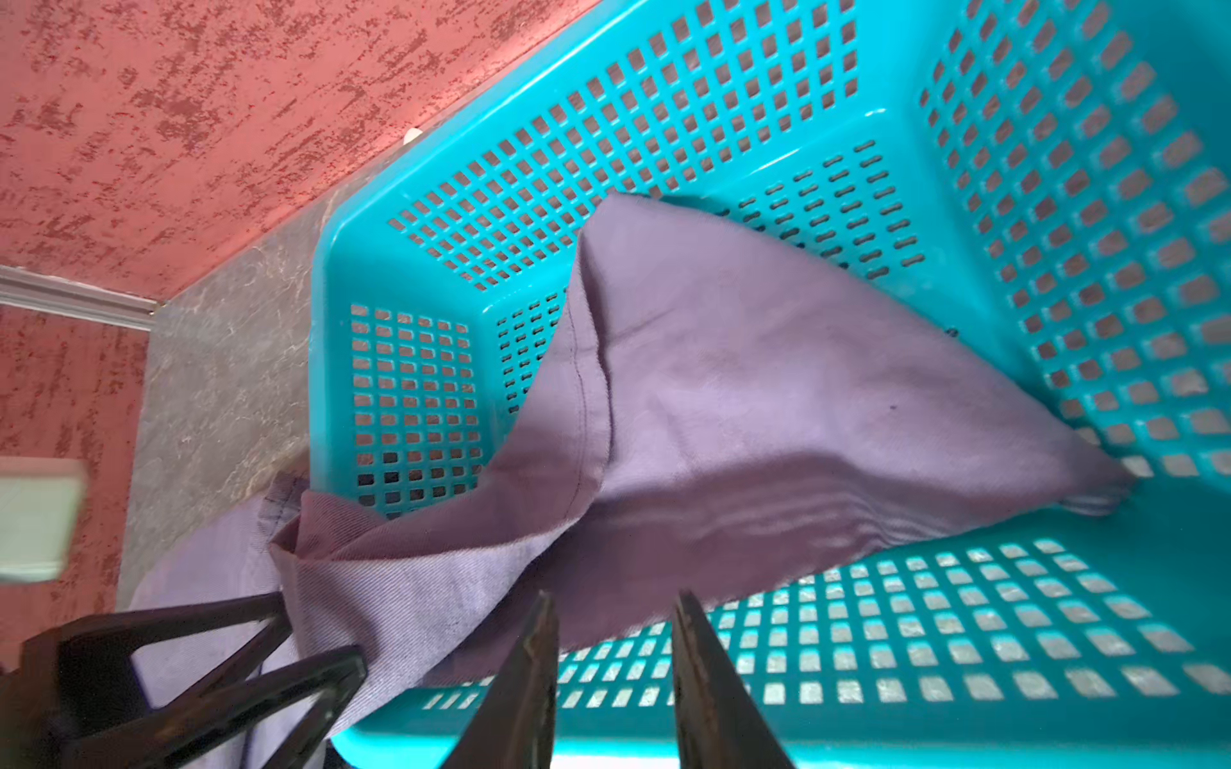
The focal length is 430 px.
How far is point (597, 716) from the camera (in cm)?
15.9
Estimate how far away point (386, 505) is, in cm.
25.4
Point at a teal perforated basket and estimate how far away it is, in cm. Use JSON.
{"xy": [985, 150], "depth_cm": 18.7}
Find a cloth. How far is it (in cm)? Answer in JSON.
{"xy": [758, 428], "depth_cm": 22.4}
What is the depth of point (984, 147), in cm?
18.7
